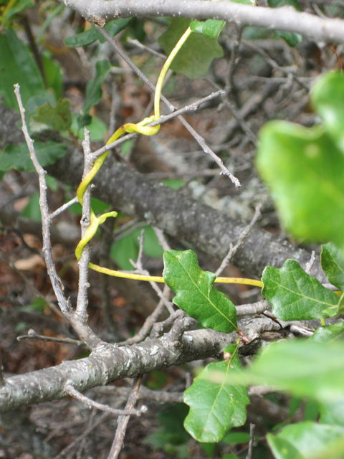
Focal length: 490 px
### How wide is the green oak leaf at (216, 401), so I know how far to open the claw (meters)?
0.024 meters

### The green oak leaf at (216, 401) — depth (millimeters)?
188 millimeters

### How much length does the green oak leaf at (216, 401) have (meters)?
0.039 meters

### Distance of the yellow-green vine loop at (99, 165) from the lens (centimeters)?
22.5 centimeters

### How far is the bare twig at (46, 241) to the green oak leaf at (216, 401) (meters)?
0.098 meters

